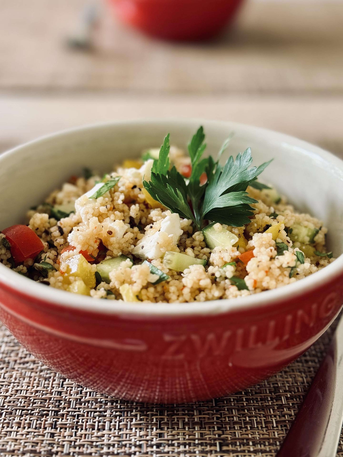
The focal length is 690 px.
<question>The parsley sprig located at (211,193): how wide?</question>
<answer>approx. 2 in</answer>
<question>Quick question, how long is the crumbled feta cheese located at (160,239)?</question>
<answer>approx. 1 in</answer>
